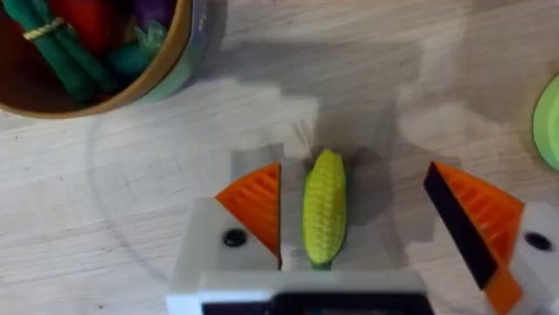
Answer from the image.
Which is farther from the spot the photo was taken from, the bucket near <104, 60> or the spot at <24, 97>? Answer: the bucket near <104, 60>
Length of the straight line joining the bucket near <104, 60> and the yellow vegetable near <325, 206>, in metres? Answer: ~0.178 metres
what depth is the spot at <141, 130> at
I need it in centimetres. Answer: ~25.6 centimetres
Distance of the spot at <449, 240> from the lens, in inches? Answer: ~10.2 inches
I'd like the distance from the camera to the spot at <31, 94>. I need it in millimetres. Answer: ~174 millimetres
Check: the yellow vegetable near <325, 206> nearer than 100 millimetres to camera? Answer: nope
